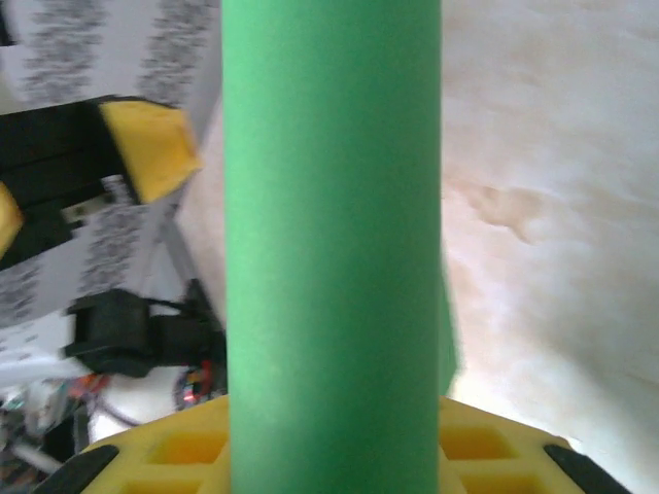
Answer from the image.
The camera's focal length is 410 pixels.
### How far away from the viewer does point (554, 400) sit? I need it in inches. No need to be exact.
8

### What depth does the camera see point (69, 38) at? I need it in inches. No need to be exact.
21

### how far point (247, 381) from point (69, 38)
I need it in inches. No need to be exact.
26

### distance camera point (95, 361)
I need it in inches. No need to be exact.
16

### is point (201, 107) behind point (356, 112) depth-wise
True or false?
True

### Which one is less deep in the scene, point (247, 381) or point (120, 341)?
point (247, 381)

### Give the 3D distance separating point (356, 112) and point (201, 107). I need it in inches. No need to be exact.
27

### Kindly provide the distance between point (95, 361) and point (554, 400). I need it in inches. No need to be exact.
16

